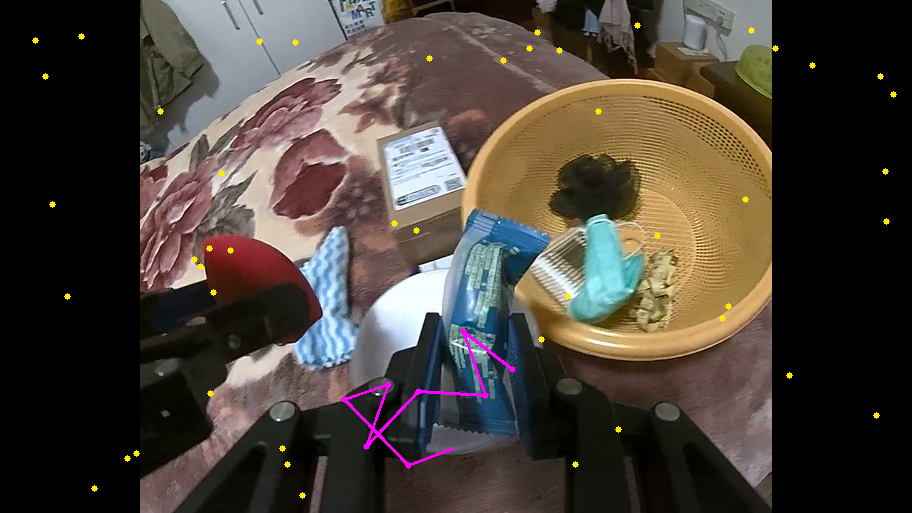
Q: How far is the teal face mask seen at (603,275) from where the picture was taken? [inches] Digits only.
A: 8.1
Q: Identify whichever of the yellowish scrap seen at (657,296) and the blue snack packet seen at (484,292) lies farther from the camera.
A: yellowish scrap
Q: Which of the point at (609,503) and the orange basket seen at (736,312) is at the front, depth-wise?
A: point at (609,503)
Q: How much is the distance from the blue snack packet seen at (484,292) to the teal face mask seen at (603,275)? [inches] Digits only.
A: 5.3
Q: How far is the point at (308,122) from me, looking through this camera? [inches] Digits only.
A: 25.0
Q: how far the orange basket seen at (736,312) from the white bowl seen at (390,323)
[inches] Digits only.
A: 7.9
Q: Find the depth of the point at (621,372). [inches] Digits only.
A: 9.1
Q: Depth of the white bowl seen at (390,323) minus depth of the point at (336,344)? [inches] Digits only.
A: -5.3
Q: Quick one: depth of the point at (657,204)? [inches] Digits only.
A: 11.8
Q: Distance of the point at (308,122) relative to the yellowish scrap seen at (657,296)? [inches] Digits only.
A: 28.4
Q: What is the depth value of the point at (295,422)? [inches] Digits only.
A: 2.5
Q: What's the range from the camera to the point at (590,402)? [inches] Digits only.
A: 2.7
